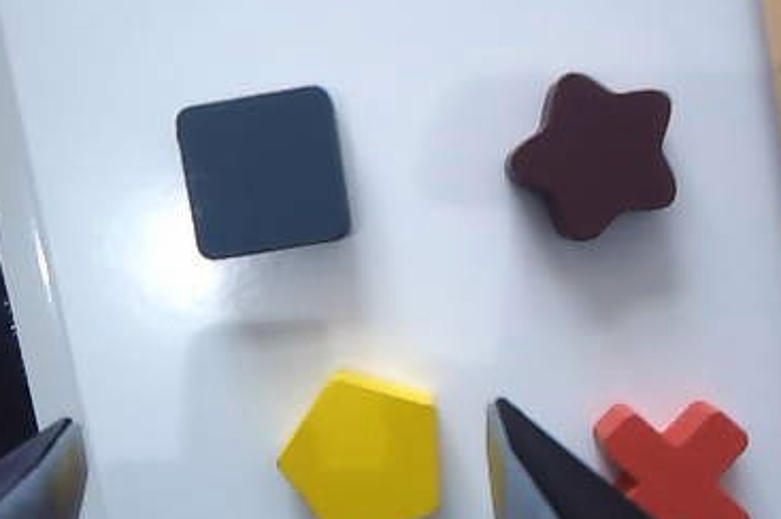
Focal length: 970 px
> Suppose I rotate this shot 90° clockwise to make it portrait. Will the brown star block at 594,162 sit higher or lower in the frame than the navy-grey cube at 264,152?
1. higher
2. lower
2
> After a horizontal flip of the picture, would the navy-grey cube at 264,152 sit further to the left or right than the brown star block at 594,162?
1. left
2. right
2
